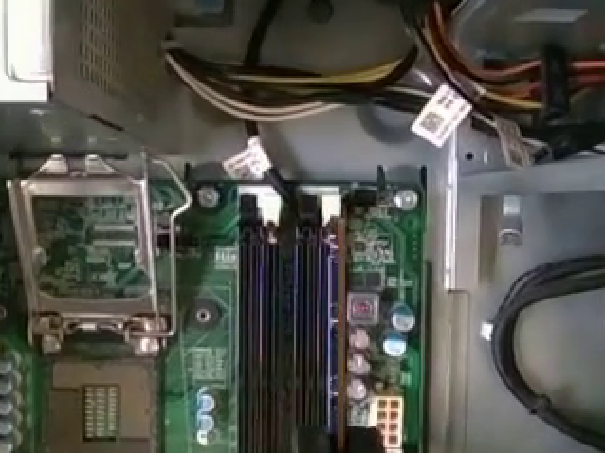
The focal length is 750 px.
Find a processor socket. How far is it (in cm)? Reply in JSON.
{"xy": [97, 417], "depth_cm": 27.7}
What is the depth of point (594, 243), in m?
0.288
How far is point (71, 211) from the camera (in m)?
0.273
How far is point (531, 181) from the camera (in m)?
0.194
